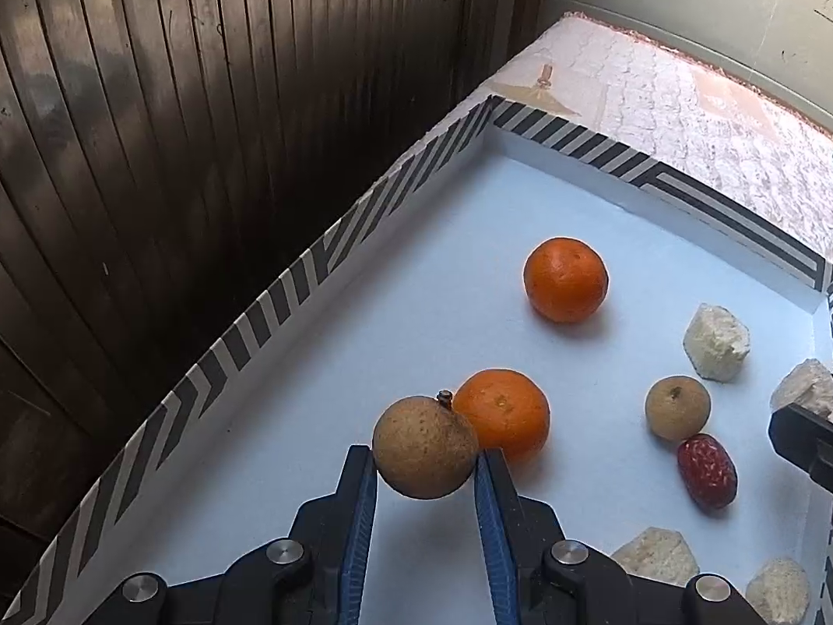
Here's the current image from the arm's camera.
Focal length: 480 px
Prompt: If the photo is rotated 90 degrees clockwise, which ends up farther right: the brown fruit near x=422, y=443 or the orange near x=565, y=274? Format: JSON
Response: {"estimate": "the orange"}

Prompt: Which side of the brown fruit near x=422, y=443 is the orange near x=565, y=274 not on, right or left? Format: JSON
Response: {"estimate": "left"}

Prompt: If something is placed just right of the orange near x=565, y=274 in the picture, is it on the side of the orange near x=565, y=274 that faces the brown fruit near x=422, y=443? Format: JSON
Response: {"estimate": "no"}

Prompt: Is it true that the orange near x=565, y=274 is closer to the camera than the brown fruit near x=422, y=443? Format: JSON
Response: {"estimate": "no"}

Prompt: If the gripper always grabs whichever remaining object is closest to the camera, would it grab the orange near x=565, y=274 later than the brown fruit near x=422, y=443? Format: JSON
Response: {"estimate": "yes"}

